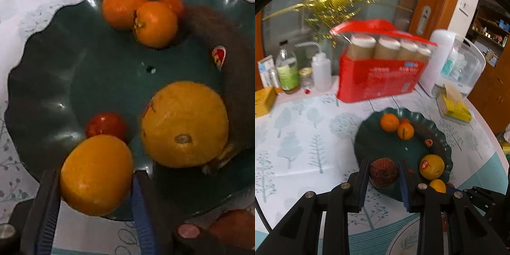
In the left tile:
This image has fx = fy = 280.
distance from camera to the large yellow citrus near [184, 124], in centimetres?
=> Looks like 14.7 centimetres.
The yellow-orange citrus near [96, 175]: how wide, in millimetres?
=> Roughly 29 millimetres.
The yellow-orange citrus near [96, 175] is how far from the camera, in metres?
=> Roughly 0.103 metres.
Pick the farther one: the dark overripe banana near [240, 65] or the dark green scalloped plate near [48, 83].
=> The dark green scalloped plate sits farther back.
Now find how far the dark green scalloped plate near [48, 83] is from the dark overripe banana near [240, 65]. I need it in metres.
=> I get 0.160 metres.
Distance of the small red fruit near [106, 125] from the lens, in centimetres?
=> The camera is 18.4 centimetres from the small red fruit near [106, 125].
